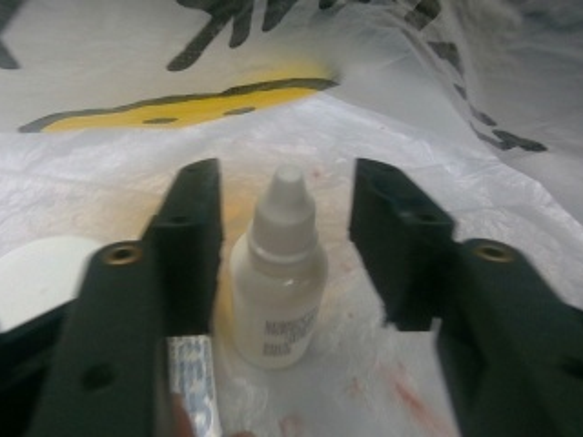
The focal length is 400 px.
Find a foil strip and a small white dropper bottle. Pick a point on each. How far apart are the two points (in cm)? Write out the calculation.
Foil strip: at (192, 383), depth ≈ 13.1 cm
Small white dropper bottle: at (277, 281), depth ≈ 10.7 cm
Gap across the image ≈ 4.7 cm
Depth gap = 13.1 − 10.7 = 2.4 cm
Straight-line distance = √(gap across the image² + depth gap²) = √(4.7² + 2.4²) = 5.3 cm
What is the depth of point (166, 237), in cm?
7.6
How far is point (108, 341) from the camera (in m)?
0.05
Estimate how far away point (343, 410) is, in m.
0.14
